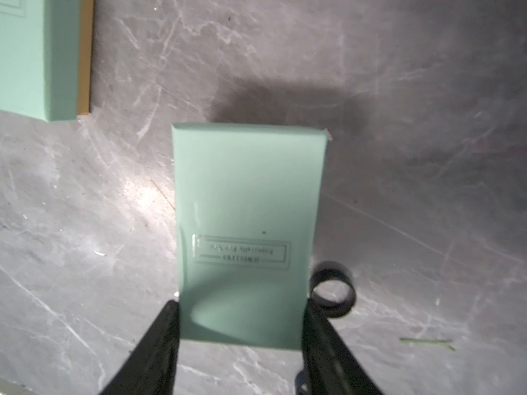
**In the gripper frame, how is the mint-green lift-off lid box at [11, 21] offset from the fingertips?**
8.3 cm to the left / 9.7 cm up / 4.0 cm forward

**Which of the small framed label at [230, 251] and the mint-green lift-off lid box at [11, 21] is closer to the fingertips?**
the small framed label

